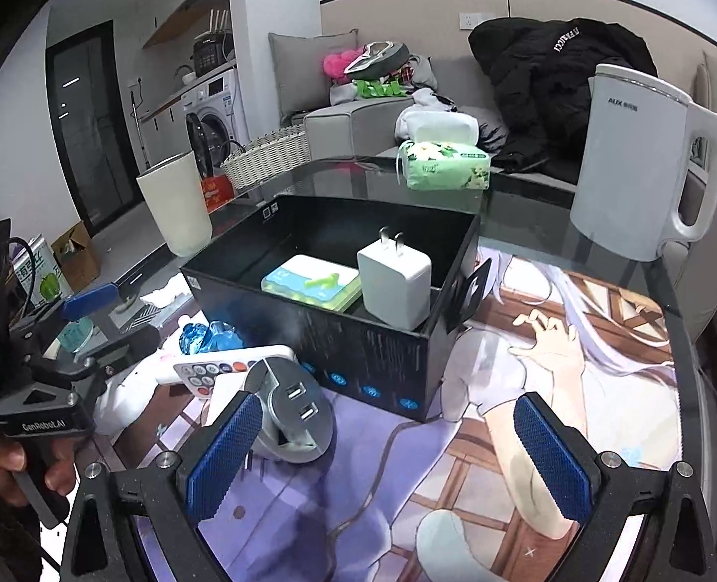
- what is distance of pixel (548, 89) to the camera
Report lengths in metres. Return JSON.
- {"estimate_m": 0.582}
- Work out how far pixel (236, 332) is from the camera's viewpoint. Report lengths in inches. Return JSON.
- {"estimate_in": 7.9}
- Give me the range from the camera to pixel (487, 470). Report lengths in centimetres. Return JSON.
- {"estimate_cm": 13.0}
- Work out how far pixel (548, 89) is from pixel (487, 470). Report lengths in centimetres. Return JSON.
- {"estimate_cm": 91.5}
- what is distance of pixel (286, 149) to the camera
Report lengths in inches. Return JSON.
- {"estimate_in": 42.4}
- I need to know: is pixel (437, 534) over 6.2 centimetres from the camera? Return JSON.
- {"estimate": true}
